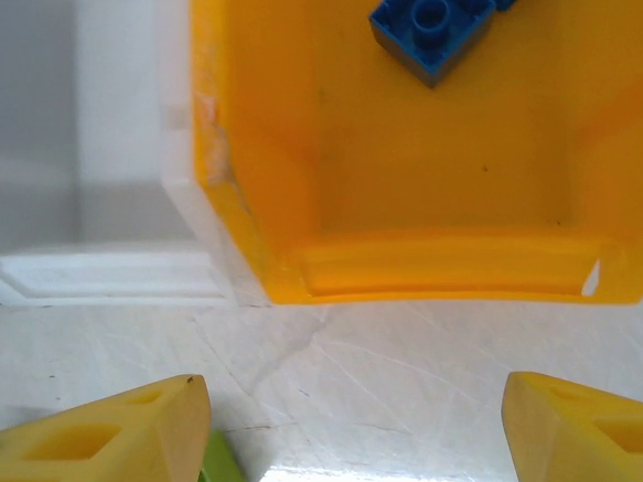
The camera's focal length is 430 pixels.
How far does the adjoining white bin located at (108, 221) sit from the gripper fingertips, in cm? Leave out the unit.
16.5
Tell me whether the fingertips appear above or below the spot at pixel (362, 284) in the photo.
below
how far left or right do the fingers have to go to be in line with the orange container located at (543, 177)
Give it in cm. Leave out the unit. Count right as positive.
+7.1
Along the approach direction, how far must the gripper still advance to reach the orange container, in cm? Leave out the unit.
8.7
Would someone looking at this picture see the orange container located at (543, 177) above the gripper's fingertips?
yes
